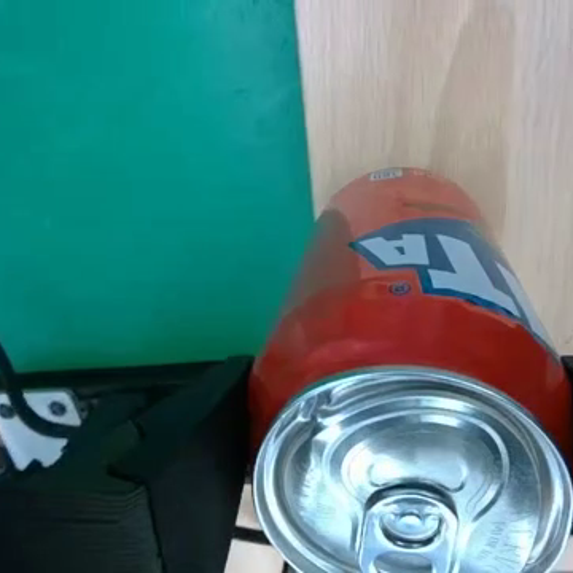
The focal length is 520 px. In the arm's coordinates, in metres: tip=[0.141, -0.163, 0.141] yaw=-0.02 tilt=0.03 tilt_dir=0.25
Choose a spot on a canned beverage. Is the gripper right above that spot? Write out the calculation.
Canned beverage: pixel (409, 381)
Spot straight below the gripper: (407, 382)
Offset right in the image ≈ -0.003 m
Offset up in the image ≈ 0.016 m
Image right, in the arm's axes = (cos(yaw), sin(yaw)) = (cos(-0.02), sin(-0.02)) = (1.000, -0.020)
Image up, in the arm's axes = (-sin(yaw), cos(yaw)) = (0.020, 1.000)
Move = offset right × image right + offset up × image up = -0.003 × (1.000, -0.020) + 0.016 × (0.020, 1.000) = (-0.003, 0.016) m
Goal = tip + move = (0.141, -0.163) + (-0.003, 0.016) = (0.138, -0.147) m
Length of the move = √((-0.003)² + 0.016²) = 0.016 m
Lined up (within 0.02 m)? 0.016 < 0.02, so yes
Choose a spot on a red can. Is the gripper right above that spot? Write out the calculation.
Red can: pixel (406, 296)
Spot straight below the gripper: (407, 382)
Offset right in the image ≈ -0.002 m
Offset up in the image ≈ 0.025 m
Image right, in the arm's axes = (cos(yaw), sin(yaw)) = (cos(-0.02), sin(-0.02)) = (1.000, -0.020)
Image up, in the arm's axes = (-sin(yaw), cos(yaw)) = (0.020, 1.000)
Move = offset right × image right + offset up × image up = -0.002 × (1.000, -0.020) + 0.025 × (0.020, 1.000) = (-0.002, 0.025) m
Goal = tip + move = (0.141, -0.163) + (-0.002, 0.025) = (0.139, -0.138) m
Length of the move = √((-0.002)² + 0.025²) = 0.025 m
Lined up (within 0.02 m)? 0.025 ≥ 0.02, so no
